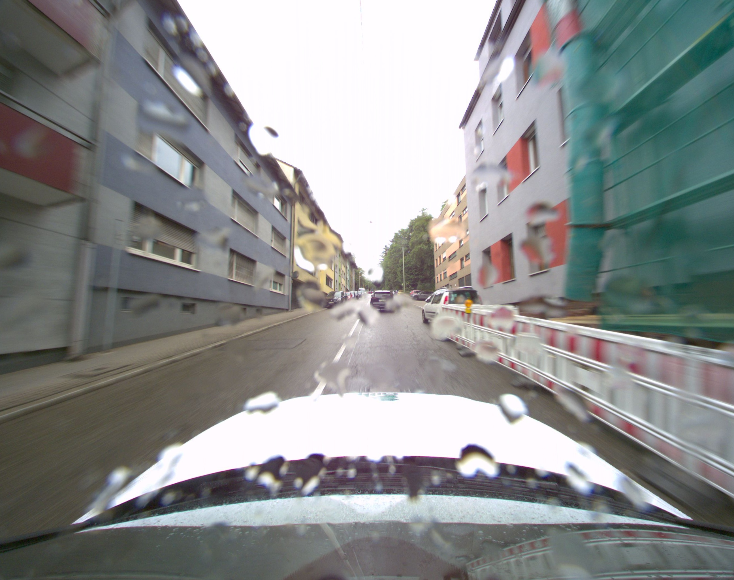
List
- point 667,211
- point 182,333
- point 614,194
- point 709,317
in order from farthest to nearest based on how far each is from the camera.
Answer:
point 182,333
point 614,194
point 667,211
point 709,317

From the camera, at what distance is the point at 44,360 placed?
17.8ft

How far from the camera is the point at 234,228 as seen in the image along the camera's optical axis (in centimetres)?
1301

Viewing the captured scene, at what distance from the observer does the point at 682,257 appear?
4.82 meters

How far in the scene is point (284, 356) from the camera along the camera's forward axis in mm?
6603

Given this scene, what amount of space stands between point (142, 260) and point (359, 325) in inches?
308

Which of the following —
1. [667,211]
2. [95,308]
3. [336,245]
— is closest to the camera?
[667,211]

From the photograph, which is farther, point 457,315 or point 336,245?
point 336,245

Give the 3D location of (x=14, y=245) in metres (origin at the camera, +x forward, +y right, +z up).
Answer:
(4.97, -6.47, 0.77)

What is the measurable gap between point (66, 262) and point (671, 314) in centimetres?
1131

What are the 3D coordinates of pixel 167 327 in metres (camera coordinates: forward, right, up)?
(8.82, -6.58, -1.24)

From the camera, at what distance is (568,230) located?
18.0ft

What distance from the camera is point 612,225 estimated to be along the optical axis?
5302mm

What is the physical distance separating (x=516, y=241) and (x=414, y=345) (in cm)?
591

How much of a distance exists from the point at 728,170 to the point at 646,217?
1094 mm

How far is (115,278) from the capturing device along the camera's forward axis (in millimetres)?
6948

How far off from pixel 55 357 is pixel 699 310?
12.0m

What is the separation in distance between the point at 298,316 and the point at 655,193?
15667 millimetres

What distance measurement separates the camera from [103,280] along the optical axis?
6.67 m

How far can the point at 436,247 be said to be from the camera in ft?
155

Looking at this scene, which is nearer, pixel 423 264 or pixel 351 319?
pixel 351 319

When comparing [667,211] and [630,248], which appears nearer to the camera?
[667,211]

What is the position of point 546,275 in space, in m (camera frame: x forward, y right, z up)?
(8.51, 5.39, 0.38)
